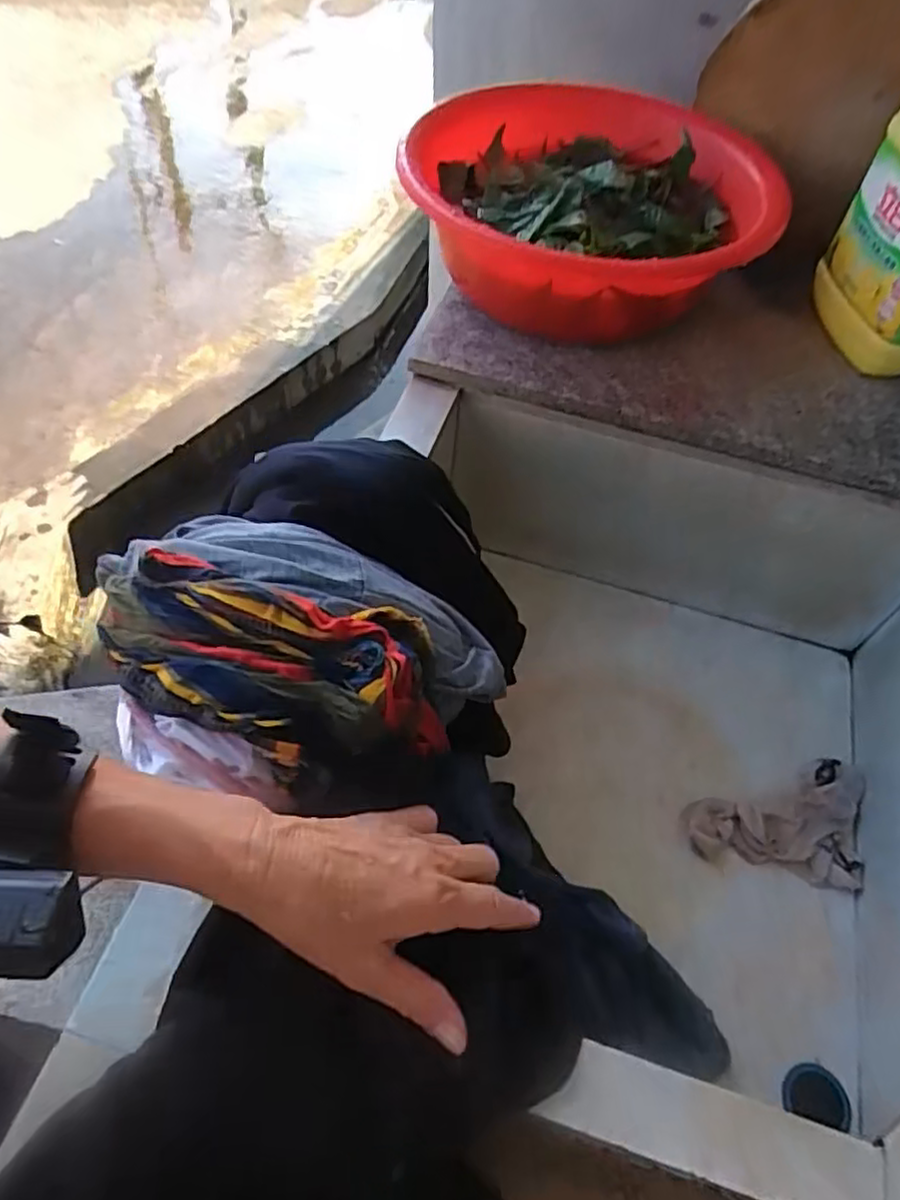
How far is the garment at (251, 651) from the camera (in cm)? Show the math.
Opposite edges: (99, 637), (445, 730)
Physical span ≈ 21.0 cm
Apparent span = √((445 − 99)² + (730 − 637)²) = 358 px
Focal length ≈ 700 px
Depth = focal length × physical span / apparent span = 700 × 21.0 / 358 = 41.1 cm
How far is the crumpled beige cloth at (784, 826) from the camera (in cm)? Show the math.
Opposite edges: (680, 818), (859, 818)
Physical span ≈ 16.2 cm
Apparent span = 859 − 680 = 179 px
Depth = focal length × physical span / apparent span = 700 × 16.2 / 179 = 63.4 cm
